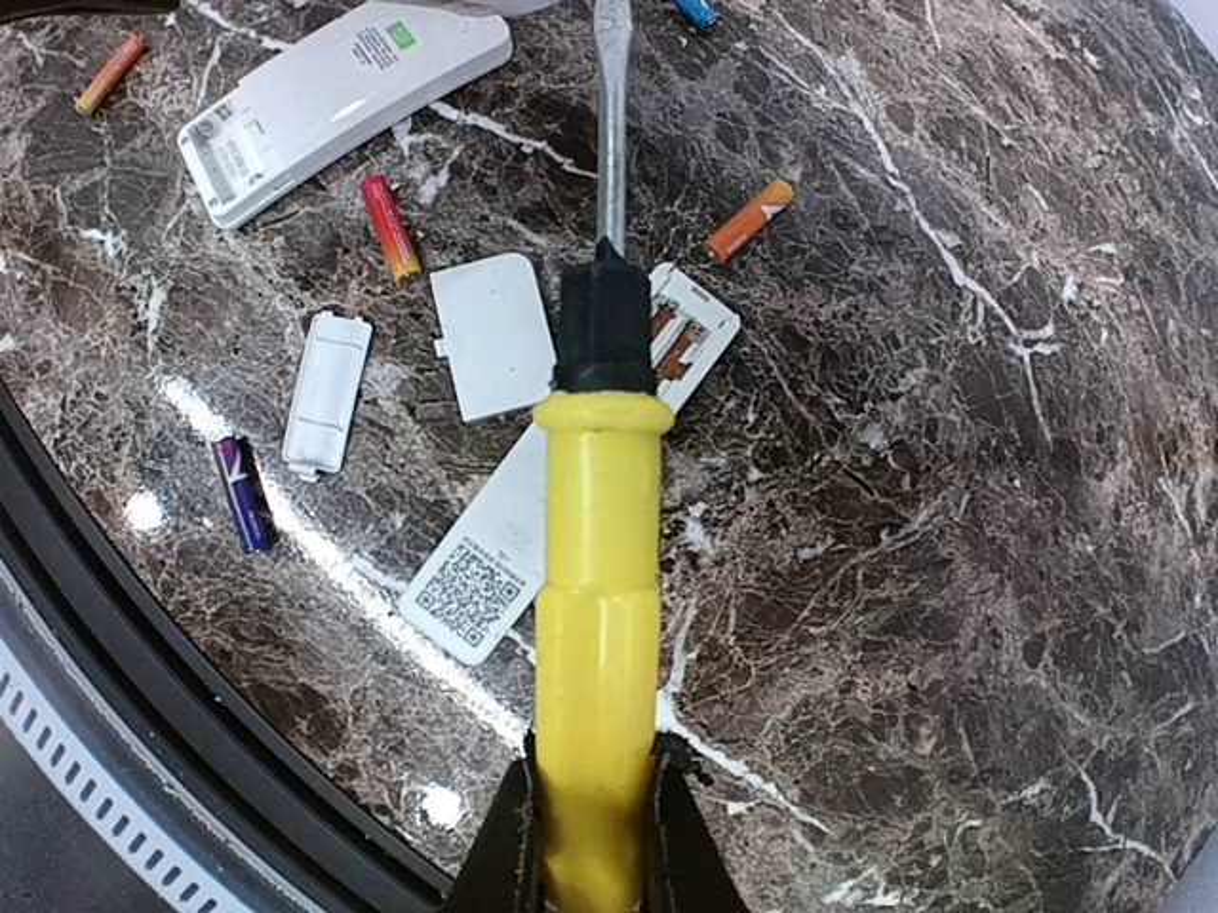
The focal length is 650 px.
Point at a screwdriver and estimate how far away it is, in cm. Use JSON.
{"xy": [602, 419], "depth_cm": 8.1}
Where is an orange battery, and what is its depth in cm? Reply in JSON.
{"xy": [775, 198], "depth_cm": 22.6}
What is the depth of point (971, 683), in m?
0.24
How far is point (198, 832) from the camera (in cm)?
21.3
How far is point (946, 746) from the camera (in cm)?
23.8
